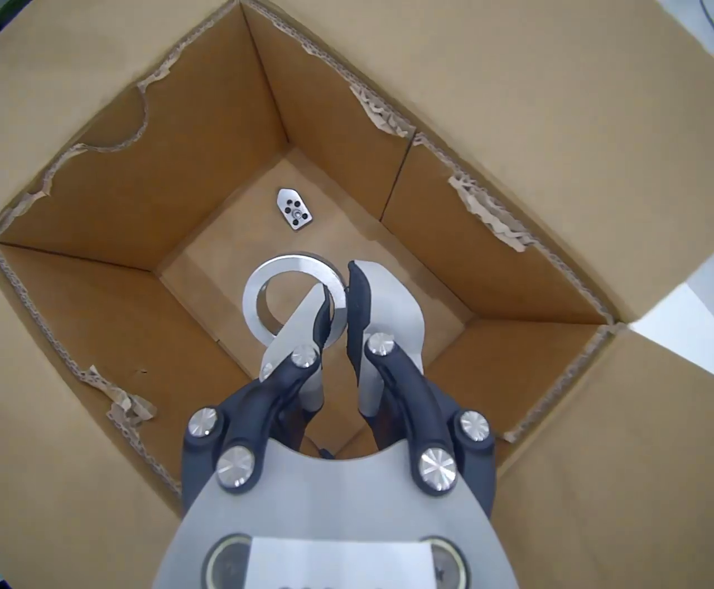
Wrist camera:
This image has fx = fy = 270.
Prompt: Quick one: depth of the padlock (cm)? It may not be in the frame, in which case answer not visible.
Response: not visible

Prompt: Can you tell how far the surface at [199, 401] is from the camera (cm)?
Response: roughly 19.5 centimetres

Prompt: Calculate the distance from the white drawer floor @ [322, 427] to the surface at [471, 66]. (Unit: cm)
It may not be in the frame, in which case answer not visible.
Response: not visible

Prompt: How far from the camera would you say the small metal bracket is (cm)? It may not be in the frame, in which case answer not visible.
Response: roughly 28.7 centimetres

